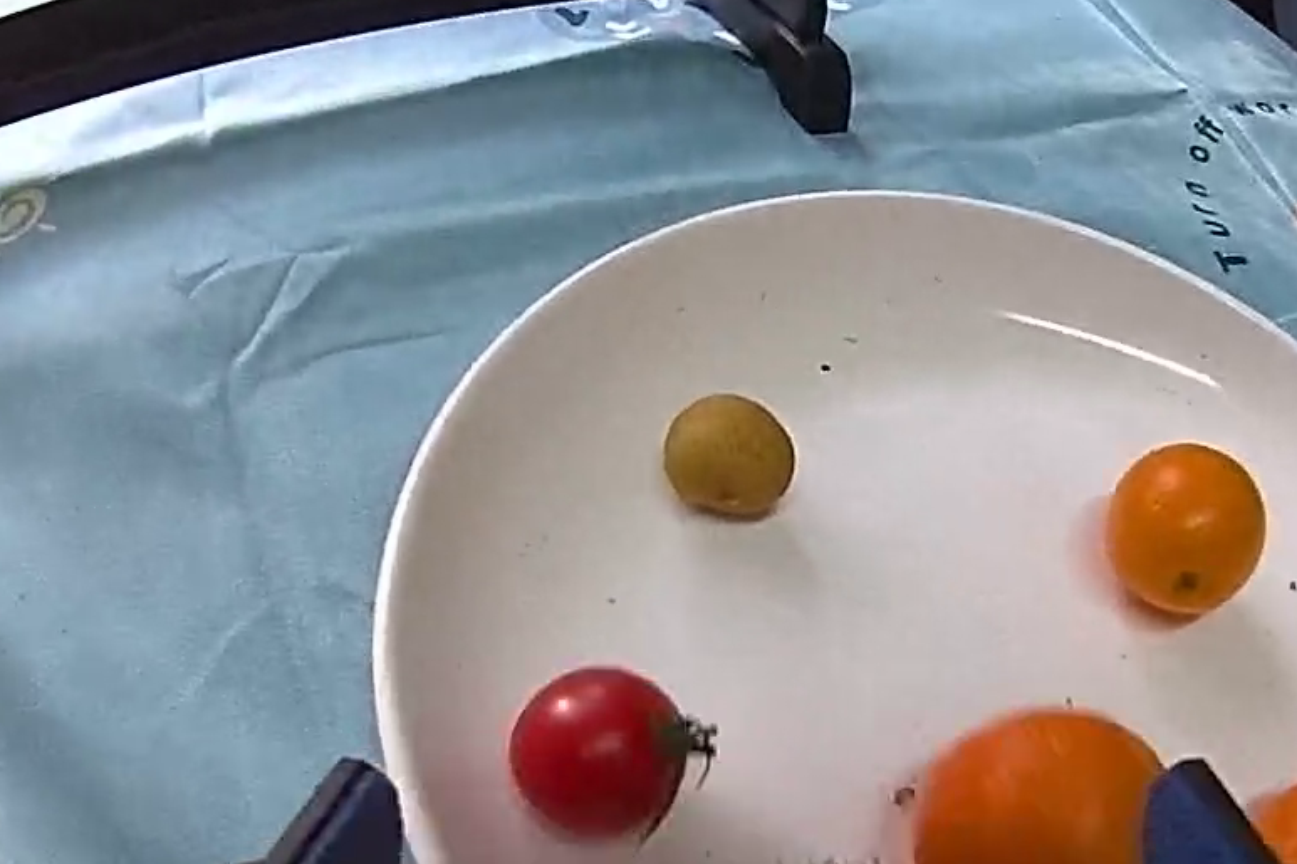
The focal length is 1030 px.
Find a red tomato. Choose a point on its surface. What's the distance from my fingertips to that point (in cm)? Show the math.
Where the fingertips would meet: pixel (764, 753), depth ≈ 13.1 cm
Red tomato: pixel (603, 742), depth ≈ 16.5 cm
Ahead = object depth − fingertip depth = 16.5 − 13.1 = 3.4 cm
Right of the fingertips ≈ -2.7 cm
Down from the fingertips ≈ 0.8 cm
Total distance = √(ahead² + right² + down²) = √(3.4² + (-2.7)² + 0.8²) = 4.4 cm
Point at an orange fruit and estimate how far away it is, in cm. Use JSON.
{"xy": [1032, 811], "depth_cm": 15.1}
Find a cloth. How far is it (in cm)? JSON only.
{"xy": [72, 552], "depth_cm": 19.8}
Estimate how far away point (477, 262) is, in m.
0.276
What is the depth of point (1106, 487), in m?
0.254
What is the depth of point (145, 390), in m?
0.229
